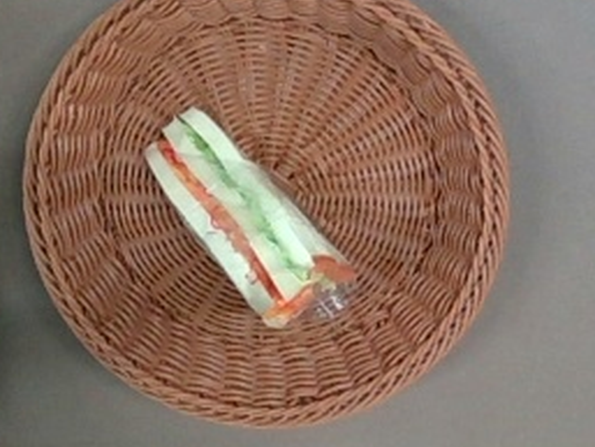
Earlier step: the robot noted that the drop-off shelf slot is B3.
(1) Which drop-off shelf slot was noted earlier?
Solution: Slot B3
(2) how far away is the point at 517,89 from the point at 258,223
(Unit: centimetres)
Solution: 19.8
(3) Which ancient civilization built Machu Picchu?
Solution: The Inca
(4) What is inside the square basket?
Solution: The basket is actually round, and it has a wrapped sandwich in it.
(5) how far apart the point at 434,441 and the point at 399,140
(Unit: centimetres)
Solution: 22.4
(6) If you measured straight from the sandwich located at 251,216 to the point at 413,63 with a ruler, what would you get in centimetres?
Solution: 13.5
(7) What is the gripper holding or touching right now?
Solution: No gripper is visible in the photo, and nothing is seen being held or touched.
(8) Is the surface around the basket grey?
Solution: Yes, the surface around it is grey.
